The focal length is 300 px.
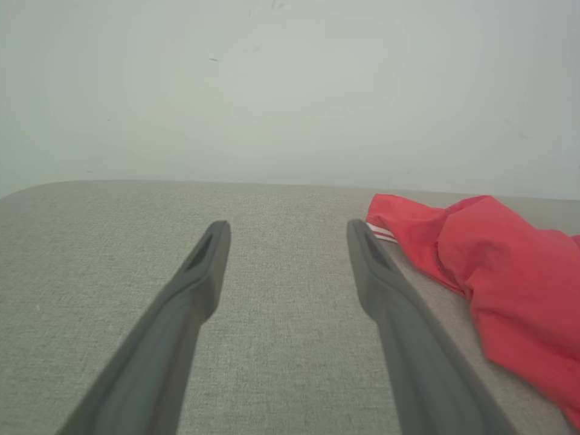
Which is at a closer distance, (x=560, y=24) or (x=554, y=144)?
(x=560, y=24)

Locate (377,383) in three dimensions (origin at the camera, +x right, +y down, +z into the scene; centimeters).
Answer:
(5.9, 11.4, 20.2)

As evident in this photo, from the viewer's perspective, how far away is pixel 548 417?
0.19 metres

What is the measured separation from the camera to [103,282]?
0.26 metres

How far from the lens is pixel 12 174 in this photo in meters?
0.61

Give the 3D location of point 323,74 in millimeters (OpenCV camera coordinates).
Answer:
(60, -262, 529)

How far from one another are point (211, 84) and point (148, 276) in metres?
0.39

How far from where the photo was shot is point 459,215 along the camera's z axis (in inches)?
10.58

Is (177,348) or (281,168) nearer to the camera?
(177,348)

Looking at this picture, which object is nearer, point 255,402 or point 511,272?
point 255,402

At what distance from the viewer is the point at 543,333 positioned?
0.639ft

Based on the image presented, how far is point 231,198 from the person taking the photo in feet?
1.34

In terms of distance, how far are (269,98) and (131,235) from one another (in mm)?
357

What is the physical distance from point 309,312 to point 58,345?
185 millimetres

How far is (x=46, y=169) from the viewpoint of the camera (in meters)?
0.60

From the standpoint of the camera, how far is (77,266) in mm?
277

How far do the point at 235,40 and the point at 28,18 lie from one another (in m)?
0.34

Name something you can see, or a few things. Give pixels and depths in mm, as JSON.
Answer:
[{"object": "garment", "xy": [525, 290], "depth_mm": 205}]
